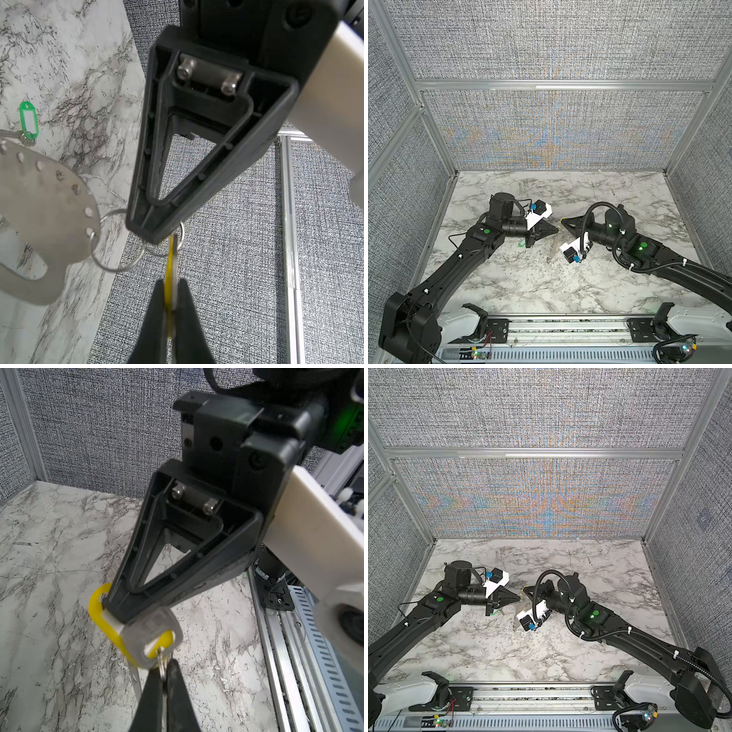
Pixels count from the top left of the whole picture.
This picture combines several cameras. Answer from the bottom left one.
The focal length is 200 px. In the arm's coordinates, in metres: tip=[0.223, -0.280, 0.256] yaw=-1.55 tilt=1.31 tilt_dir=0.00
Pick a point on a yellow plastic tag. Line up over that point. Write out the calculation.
Yellow plastic tag: at (111, 630)
Spot straight below the gripper: (161, 672)
Gap right in the picture ~ -0.025 m
Gap up in the picture ~ 0.015 m
Picture right, in the arm's axes = (cos(yaw), sin(yaw)) = (cos(-1.55), sin(-1.55)) = (0.021, -1.000)
Picture up, in the arm's axes = (-sin(yaw), cos(yaw)) = (1.000, 0.021)
Move = gap right * picture right + gap up * picture up = -0.025 * (0.021, -1.000) + 0.015 * (1.000, 0.021) = (0.014, 0.025) m
New position = tip + move = (0.223, -0.280) + (0.014, 0.025) = (0.237, -0.255) m
Distance to move = sqrt(0.014**2 + 0.025**2) = 0.029 m
Lined up to begin with (within 0.02 m)? 0.029 >= 0.02, so no
